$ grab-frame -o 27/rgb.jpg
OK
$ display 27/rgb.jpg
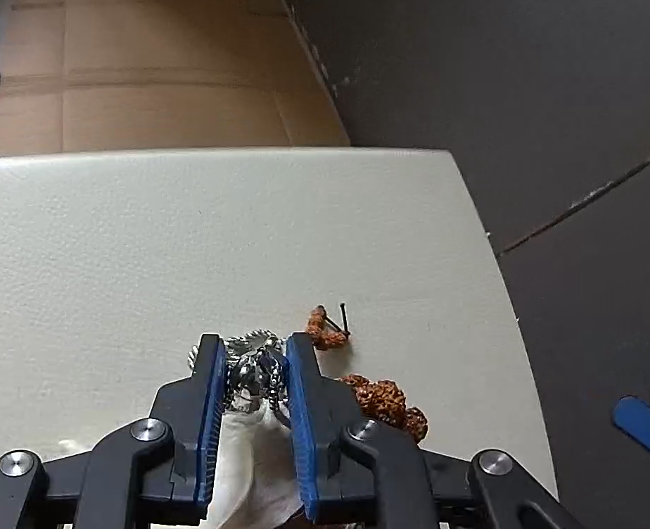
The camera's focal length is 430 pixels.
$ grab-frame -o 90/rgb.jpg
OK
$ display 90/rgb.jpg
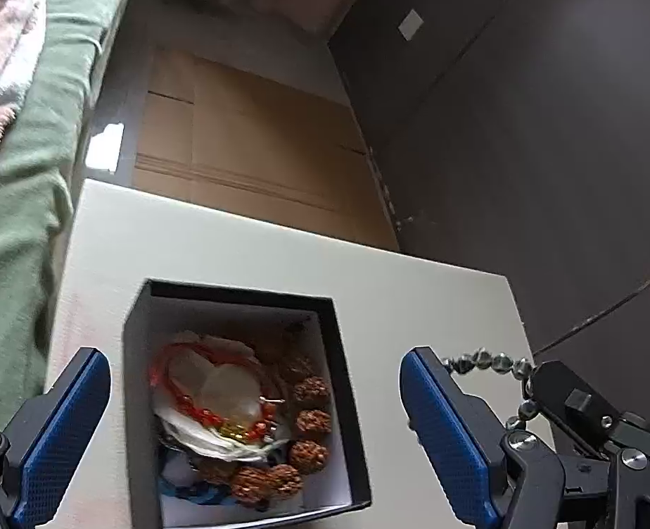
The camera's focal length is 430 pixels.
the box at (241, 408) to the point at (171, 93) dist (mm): 996
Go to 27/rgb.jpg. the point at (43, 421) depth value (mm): 117
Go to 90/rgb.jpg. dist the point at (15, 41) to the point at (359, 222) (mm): 925
